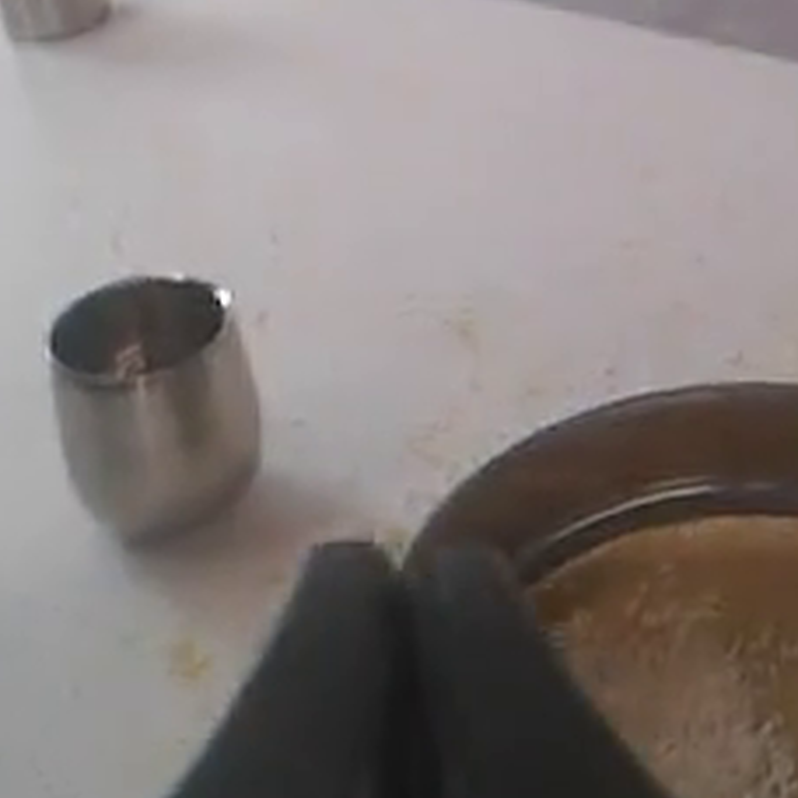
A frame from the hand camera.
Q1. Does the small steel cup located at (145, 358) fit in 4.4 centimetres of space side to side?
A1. No.

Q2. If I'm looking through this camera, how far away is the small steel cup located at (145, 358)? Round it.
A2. 62 centimetres or so.

